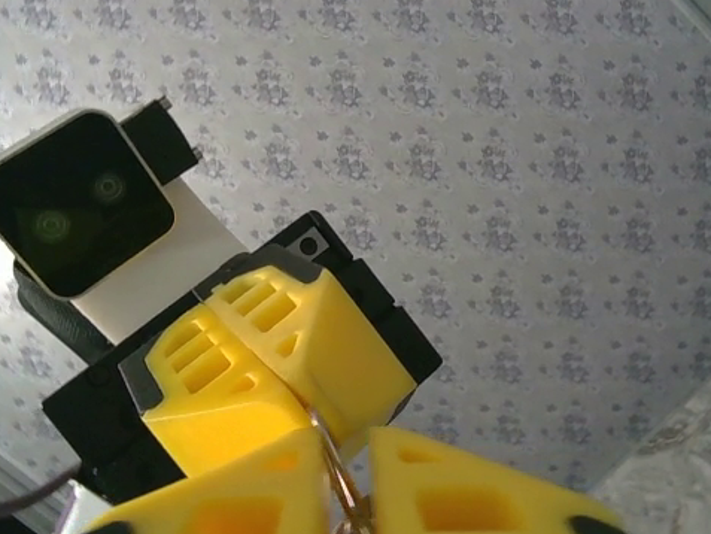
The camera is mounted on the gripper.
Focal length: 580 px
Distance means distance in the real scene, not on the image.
spatial distance pixel x=476, y=396 to pixel x=598, y=199	29.3 cm
nearer to lens (pixel x=140, y=481 / pixel x=589, y=103)	Pixel x=140, y=481
depth reading for pixel x=476, y=396	76.8 cm
pixel x=149, y=306 depth from viewpoint	17.5 cm
d(pixel x=218, y=246, pixel x=589, y=103)	63.1 cm
camera range to pixel x=218, y=246	18.4 cm
